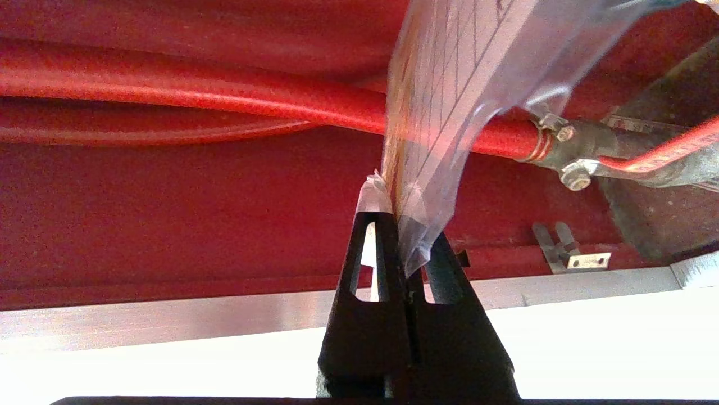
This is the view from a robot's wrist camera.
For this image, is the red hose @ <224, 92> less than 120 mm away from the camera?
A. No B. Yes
A
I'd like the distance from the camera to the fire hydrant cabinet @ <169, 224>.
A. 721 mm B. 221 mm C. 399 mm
B
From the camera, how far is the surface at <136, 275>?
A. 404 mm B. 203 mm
B
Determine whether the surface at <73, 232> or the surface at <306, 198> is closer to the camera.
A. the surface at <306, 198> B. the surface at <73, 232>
B
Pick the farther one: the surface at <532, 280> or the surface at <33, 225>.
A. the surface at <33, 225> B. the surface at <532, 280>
B
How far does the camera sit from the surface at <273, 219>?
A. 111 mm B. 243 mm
B
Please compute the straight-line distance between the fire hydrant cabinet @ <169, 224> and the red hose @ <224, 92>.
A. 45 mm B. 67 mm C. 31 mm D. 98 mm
D
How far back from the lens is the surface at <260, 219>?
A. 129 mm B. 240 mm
B
